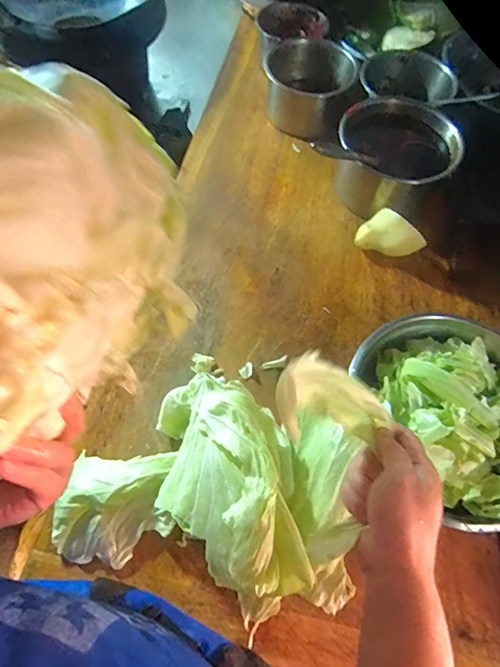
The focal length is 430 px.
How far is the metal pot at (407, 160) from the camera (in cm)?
65.7
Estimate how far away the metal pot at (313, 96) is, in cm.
74.4
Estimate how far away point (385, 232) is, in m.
0.60
